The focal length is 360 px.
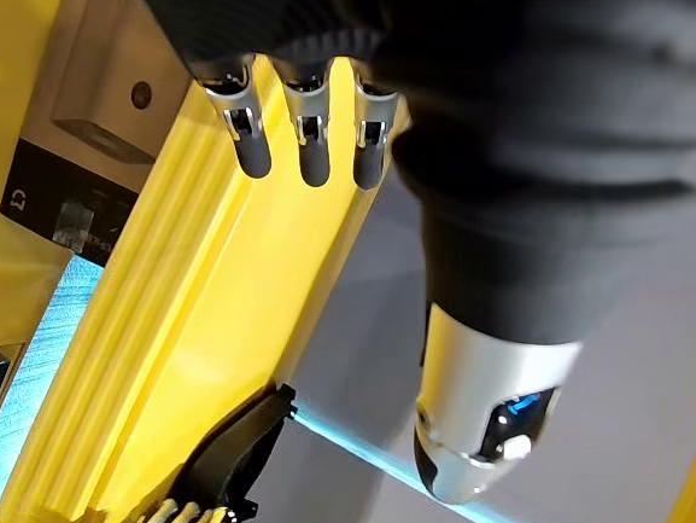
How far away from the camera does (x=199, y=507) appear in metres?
0.351

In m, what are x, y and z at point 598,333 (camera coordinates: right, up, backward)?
(0.540, -0.156, -0.760)

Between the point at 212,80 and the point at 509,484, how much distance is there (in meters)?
0.917

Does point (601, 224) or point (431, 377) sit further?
point (431, 377)

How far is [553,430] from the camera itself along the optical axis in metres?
0.752

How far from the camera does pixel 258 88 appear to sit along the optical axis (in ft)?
0.817

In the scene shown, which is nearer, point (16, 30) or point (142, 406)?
point (142, 406)

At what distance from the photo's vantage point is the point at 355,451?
815mm

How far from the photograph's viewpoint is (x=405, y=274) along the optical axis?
84.1 centimetres

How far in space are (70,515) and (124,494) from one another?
3.9 cm

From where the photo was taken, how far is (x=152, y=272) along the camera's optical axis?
0.808 ft

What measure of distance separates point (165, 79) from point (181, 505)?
516mm

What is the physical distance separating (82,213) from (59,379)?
0.426 m

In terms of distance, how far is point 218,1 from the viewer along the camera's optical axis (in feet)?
0.240

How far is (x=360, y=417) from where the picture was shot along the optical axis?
0.821 meters

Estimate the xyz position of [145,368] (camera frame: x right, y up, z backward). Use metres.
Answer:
(-0.135, -0.072, -0.244)

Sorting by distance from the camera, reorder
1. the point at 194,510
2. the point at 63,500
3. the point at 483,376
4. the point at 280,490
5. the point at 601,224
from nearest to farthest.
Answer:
the point at 601,224 < the point at 483,376 < the point at 63,500 < the point at 194,510 < the point at 280,490

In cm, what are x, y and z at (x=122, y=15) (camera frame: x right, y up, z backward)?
(-31.3, 34.1, -52.2)

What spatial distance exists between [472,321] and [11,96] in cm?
74.6

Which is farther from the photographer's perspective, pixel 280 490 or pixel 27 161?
pixel 280 490

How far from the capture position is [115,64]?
1.724 feet

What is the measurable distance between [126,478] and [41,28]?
24.99 inches

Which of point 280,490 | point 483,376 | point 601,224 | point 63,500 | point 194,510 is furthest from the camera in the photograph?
point 280,490
